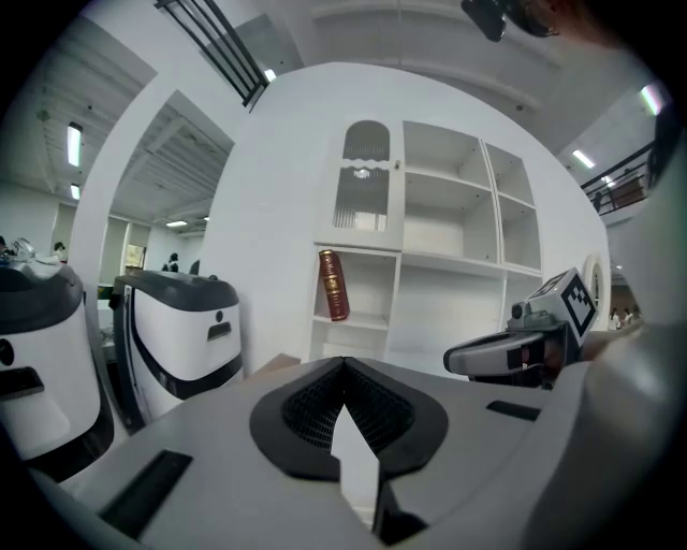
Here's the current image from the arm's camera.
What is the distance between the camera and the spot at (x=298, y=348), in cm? 86.1cm
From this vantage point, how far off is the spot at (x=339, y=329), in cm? 80.8cm
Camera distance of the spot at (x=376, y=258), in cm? 59.6cm
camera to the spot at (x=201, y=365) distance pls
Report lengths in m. 0.496m
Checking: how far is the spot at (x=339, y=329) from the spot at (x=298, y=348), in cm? 27.7cm
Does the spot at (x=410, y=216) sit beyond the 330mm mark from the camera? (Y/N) Y
